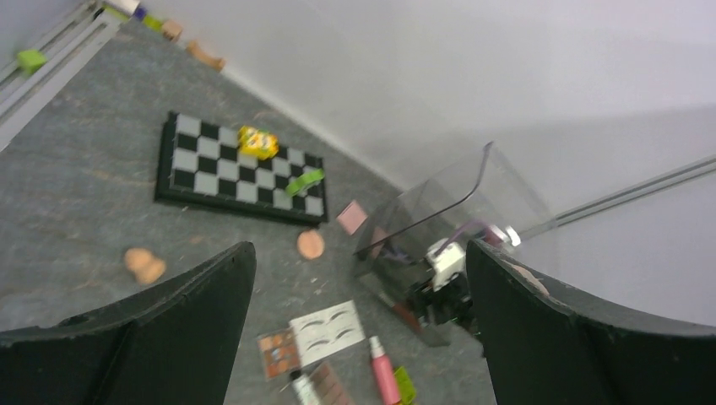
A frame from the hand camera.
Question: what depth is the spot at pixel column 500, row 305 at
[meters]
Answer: 0.112 m, roughly.

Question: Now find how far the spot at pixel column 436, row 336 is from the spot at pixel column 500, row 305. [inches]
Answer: They're about 30.3 in apart.

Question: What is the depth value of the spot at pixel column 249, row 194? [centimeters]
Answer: Estimated at 64.9 cm.

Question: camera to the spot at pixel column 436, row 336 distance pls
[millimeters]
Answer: Somewhere near 823 mm.

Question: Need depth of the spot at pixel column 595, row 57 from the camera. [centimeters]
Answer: 68.9 cm from the camera.

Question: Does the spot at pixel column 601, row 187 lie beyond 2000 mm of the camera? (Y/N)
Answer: N

